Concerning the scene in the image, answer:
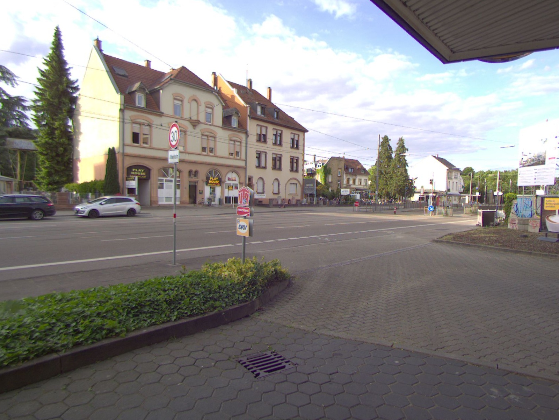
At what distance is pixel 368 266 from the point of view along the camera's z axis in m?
8.59

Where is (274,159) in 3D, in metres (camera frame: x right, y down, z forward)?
(-0.77, -6.99, 49.27)

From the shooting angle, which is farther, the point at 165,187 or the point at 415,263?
the point at 165,187

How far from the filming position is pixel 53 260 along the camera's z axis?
8.90m

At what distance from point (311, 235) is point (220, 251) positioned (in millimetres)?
6124

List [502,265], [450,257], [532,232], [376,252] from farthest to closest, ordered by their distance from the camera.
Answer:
[532,232]
[376,252]
[450,257]
[502,265]

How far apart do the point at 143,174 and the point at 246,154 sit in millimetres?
14113

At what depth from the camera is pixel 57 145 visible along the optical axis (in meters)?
39.9

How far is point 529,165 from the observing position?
1775cm

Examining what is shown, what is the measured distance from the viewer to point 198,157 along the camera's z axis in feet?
130

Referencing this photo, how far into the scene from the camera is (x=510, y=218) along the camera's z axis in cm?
1862

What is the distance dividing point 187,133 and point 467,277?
35576mm

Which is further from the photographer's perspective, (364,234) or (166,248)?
(364,234)

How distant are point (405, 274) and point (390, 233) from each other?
956cm

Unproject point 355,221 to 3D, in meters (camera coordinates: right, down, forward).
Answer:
(5.15, 0.73, 22.99)

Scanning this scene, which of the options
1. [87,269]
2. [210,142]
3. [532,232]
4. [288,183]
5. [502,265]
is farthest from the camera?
[288,183]

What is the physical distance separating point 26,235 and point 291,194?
37962 millimetres

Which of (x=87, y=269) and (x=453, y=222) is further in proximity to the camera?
(x=453, y=222)

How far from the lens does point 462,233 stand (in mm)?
14122

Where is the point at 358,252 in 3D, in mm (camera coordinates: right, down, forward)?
(2533, 1296, 10889)

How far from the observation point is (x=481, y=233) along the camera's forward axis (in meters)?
13.4

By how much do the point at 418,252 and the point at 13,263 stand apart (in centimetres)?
1084

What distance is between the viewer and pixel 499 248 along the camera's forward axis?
34.8 ft
